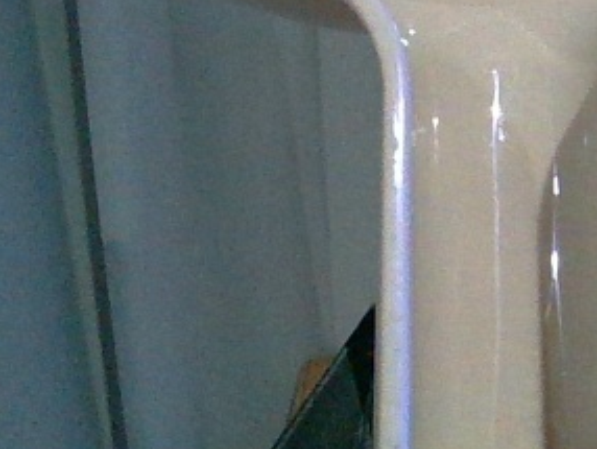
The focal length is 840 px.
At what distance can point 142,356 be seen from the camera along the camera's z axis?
686 millimetres

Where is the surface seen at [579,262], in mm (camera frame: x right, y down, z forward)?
(29, 4, 85)

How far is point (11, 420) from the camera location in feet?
2.299

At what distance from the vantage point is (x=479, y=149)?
0.097m

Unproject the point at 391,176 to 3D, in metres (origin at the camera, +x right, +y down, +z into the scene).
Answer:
(0.009, -0.005, 0.083)

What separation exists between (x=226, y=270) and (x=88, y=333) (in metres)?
0.121

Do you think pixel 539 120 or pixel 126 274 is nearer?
pixel 539 120

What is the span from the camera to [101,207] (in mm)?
654

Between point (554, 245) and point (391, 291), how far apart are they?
0.077 ft

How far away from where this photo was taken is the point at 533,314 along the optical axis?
0.293ft

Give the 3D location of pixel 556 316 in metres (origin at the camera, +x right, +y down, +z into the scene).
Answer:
(0.028, 0.010, 0.089)

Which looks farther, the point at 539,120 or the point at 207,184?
the point at 207,184

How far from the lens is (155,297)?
0.685 meters

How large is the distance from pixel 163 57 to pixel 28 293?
211 mm

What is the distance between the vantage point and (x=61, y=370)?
719mm

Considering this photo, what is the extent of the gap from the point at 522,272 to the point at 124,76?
0.571m

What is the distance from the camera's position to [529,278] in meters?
0.091

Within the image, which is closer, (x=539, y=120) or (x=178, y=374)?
(x=539, y=120)

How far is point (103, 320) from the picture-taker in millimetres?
713

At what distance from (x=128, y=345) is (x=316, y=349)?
7.26 inches

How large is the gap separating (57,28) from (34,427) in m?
0.314
